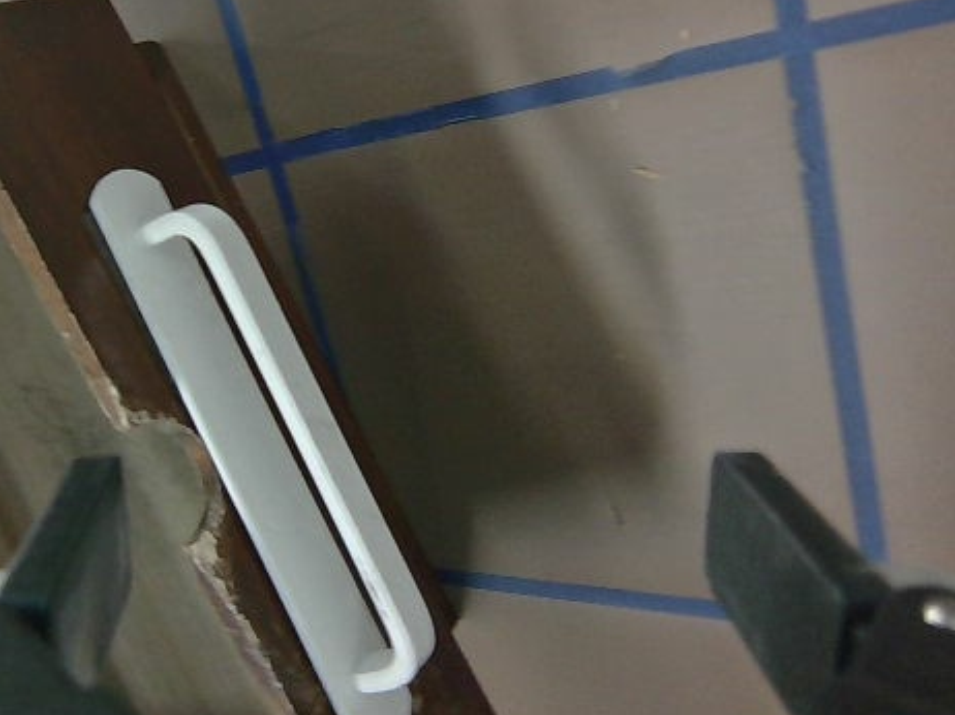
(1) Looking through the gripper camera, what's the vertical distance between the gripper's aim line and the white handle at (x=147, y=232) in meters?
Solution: up by 0.010 m
